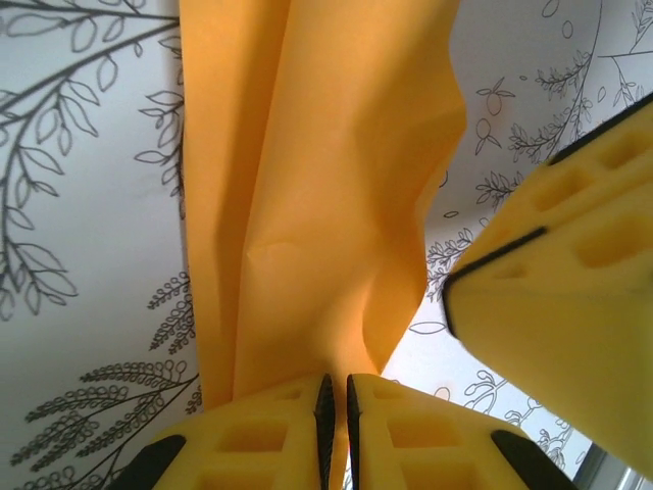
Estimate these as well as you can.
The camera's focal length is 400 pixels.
[INFO] the paper near (327, 174) camera distance (millimeters): 83
[INFO] nearest pick (the surface at (402, 238), the surface at (236, 99)): surface at (236, 99)
[INFO] distance camera to the surface at (143, 97) (millimeters): 71
[INFO] the surface at (23, 65) depth (from camera) (millimeters): 62
[INFO] lens-to-surface at (301, 49) distance (millimeters): 76
